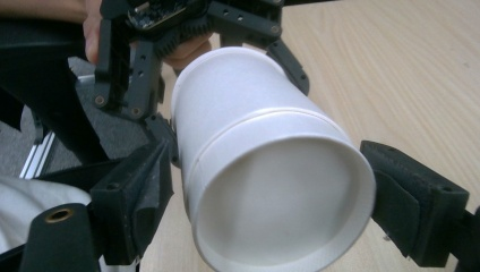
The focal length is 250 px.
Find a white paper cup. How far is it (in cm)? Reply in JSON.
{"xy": [279, 184], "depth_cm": 7.0}
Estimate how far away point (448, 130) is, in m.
0.26
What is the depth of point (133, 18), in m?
0.15
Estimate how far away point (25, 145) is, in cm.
89.9
